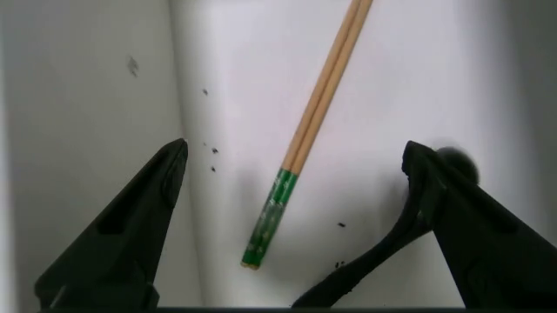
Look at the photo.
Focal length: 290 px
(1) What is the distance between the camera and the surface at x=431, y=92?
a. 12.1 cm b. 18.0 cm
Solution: b. 18.0 cm
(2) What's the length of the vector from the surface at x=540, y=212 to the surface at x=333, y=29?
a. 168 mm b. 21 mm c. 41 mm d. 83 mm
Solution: a. 168 mm
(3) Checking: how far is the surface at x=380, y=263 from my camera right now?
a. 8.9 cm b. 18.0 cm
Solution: b. 18.0 cm
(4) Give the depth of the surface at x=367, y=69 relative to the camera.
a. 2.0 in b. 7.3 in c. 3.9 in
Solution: b. 7.3 in
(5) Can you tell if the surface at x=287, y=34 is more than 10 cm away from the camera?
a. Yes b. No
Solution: a. Yes
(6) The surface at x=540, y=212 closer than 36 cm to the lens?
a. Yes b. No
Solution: a. Yes
